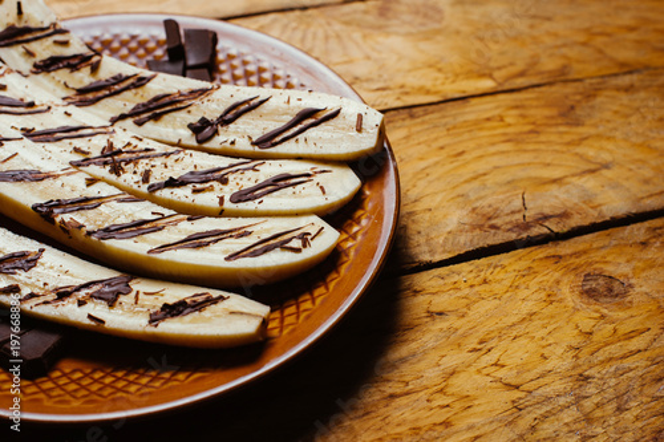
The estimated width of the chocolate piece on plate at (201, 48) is 0.015 metres.
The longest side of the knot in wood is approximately 0.019 metres.
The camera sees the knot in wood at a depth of 0.382 metres.
